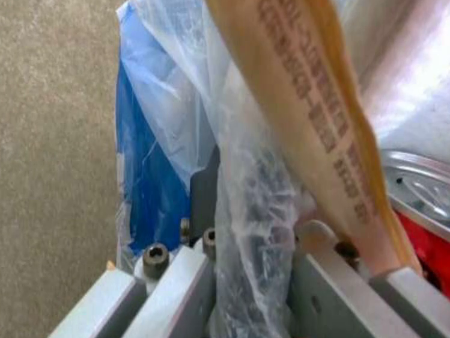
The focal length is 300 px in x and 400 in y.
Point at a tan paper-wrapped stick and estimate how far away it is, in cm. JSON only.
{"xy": [268, 1], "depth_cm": 6.5}
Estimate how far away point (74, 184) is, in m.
0.393
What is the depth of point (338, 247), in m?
0.099
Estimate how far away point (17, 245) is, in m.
0.352
